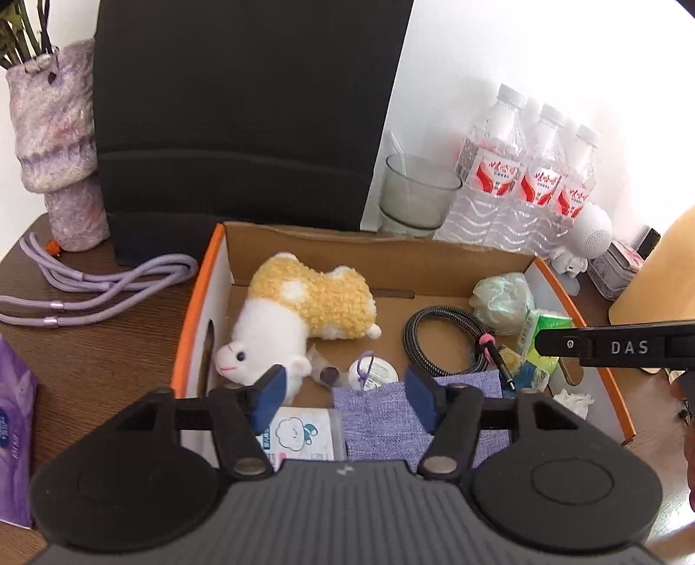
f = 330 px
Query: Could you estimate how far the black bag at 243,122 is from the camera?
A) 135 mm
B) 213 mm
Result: B) 213 mm
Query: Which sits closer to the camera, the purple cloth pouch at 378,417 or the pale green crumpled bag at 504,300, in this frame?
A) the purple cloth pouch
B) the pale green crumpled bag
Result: A) the purple cloth pouch
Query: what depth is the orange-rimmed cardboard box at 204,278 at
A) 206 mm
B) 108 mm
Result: A) 206 mm
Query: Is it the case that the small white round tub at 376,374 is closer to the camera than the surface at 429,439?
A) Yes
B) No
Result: B) No
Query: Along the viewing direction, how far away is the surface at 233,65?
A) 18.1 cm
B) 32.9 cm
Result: A) 18.1 cm
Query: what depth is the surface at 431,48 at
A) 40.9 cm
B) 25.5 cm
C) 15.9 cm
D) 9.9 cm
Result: B) 25.5 cm
